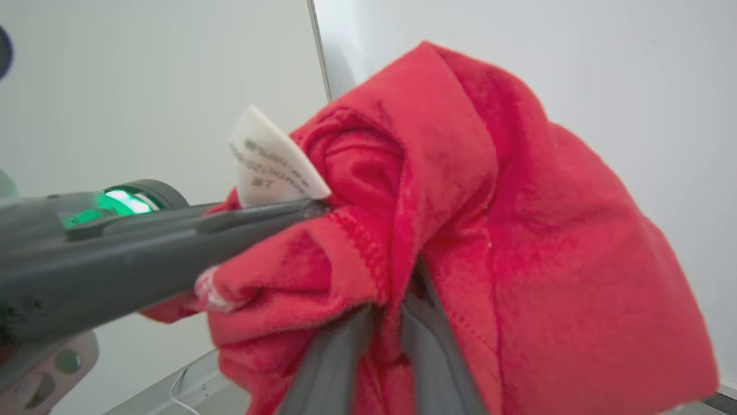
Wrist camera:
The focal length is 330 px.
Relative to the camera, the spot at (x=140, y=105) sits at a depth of 22 inches.
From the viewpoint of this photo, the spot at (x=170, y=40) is 24 inches away.
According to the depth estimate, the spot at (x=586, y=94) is 21 inches from the camera.
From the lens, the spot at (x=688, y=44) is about 16 inches away.
